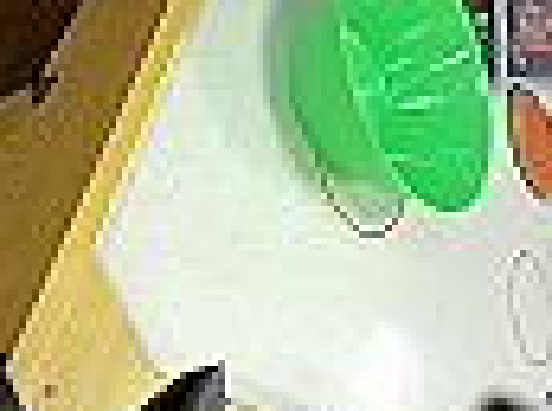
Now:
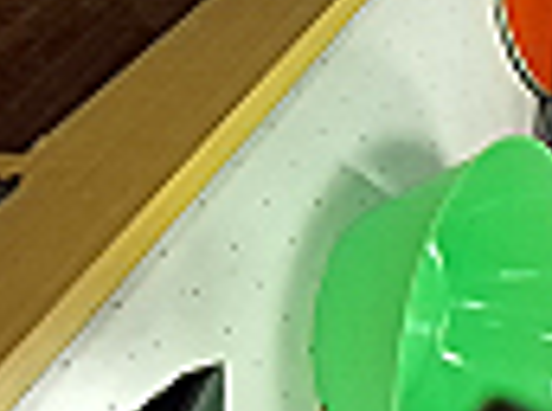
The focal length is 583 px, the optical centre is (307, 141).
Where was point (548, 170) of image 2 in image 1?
out of view
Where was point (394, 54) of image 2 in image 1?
out of view
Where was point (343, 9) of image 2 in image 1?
out of view
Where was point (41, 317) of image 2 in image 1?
[128, 91]
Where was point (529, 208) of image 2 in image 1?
out of view
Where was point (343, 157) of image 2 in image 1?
out of view
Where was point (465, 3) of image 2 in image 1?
out of view
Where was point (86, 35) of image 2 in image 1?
[9, 35]
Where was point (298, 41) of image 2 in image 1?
out of view
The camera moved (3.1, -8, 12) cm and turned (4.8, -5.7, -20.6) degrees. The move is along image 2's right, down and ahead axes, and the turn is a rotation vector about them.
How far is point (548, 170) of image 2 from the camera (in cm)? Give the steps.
Match in image 1: out of view, so can't triangulate
Depth by eye ≈ 31.7 cm
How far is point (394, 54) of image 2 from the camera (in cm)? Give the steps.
Match in image 1: out of view, so can't triangulate
Depth by eye ≈ 34.2 cm
